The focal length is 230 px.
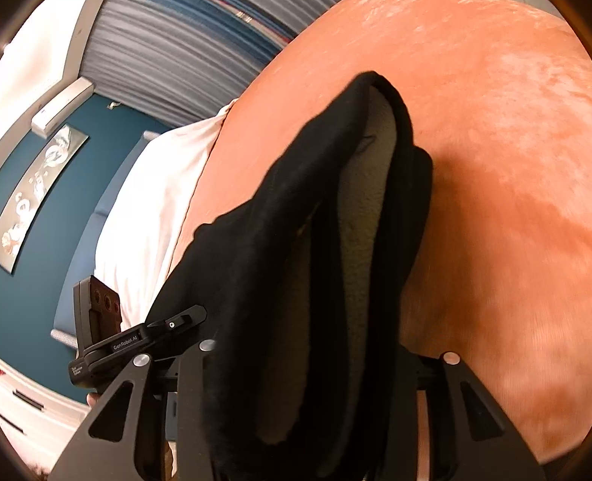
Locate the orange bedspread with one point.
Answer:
(505, 184)

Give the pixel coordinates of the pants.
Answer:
(298, 240)

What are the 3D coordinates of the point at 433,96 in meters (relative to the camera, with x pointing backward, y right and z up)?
(-0.129, 0.105, 0.110)

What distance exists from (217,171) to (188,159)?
537 mm

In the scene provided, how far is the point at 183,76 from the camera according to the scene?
161.8 centimetres

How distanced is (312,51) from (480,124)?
564 millimetres

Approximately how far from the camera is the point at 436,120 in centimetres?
12.3

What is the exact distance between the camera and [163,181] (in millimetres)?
931

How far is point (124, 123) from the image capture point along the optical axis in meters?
1.709

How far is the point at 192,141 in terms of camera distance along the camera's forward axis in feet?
3.678

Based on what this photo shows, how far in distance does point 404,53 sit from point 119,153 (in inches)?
92.83

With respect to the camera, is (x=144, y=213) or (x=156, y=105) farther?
(x=156, y=105)

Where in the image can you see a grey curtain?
[177, 63]

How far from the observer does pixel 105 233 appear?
92.5 cm

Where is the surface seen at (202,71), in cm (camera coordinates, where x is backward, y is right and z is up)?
(-160.0, -86.0, 155.7)

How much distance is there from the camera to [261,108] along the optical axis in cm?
55.2

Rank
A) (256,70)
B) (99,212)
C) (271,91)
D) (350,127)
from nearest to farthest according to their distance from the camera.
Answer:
(350,127) < (271,91) < (99,212) < (256,70)

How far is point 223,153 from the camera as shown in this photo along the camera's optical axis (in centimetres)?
69.5

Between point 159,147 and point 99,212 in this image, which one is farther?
point 99,212

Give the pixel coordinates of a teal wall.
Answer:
(53, 229)

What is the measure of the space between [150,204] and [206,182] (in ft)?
1.237
